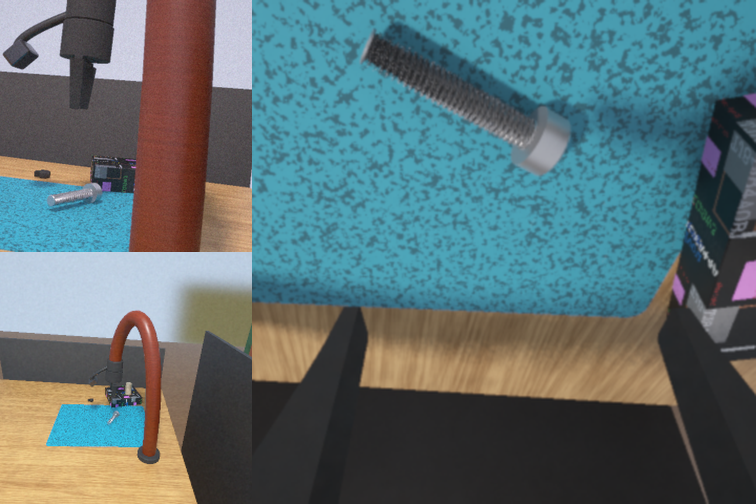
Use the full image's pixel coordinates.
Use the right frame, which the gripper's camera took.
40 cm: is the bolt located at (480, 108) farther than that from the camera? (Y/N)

N

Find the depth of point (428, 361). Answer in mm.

373 mm

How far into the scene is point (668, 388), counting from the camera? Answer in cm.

43.1 cm

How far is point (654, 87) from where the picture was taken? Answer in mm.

216 mm

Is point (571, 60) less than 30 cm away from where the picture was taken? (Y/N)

Y

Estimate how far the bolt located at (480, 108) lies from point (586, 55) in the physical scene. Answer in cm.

5.5 cm

